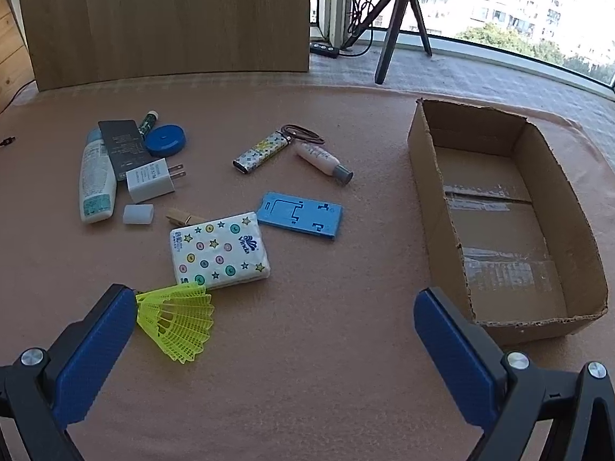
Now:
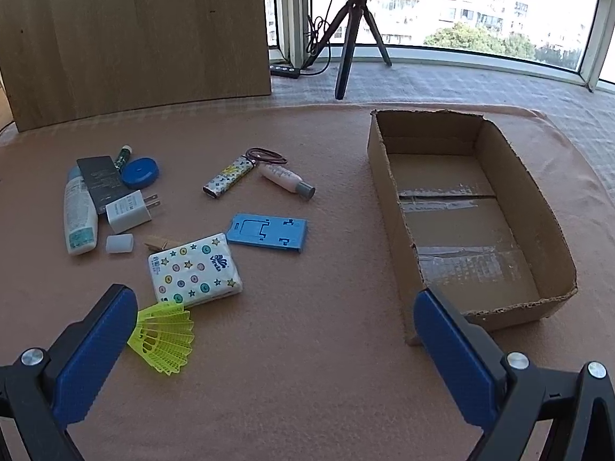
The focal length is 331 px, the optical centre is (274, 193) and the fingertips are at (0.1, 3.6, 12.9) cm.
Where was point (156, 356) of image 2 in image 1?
[170, 341]
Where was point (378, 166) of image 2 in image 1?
[422, 157]
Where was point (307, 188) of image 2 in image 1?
[344, 172]
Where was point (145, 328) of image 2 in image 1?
[160, 309]
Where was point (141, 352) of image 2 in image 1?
[154, 336]
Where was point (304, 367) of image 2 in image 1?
[327, 364]
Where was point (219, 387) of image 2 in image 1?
[235, 379]
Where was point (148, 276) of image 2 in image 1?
[167, 252]
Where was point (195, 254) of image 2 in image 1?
[222, 233]
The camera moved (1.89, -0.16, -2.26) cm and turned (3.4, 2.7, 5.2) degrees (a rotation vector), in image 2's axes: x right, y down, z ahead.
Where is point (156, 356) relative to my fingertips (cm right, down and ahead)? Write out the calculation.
In image 1: (170, 341)
Lens distortion: too large to triangulate
Estimated depth ≈ 24.3 cm
Right of the camera ≈ -9.9 cm
Down from the camera ≈ 13.9 cm
Offset = (right, down, depth) - fingertips = (-9.9, 13.9, 24.3) - (0.1, 3.6, 12.9) = (-10.0, 10.3, 11.4) cm
Is that point where the fingertips would close? no
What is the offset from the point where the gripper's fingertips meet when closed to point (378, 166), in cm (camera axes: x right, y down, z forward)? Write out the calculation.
In image 1: (422, 157)
Lens distortion: too large to triangulate
Estimated depth ≈ 34.3 cm
Right of the camera ≈ 11.3 cm
Down from the camera ≈ -2.9 cm
Offset = (right, down, depth) - fingertips = (11.3, -2.9, 34.3) - (0.1, 3.6, 12.9) = (11.2, -6.5, 21.4) cm
Is that point where the fingertips would close? no
